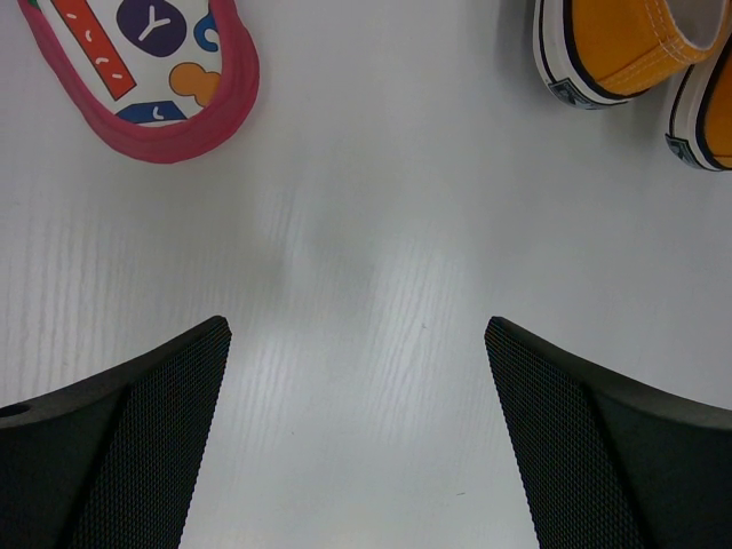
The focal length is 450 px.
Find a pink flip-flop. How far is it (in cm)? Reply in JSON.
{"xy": [161, 69], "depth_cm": 18.8}
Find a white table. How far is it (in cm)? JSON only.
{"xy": [366, 229], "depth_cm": 25.9}
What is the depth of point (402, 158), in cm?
26.0
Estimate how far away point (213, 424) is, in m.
0.249
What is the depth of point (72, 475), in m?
0.071
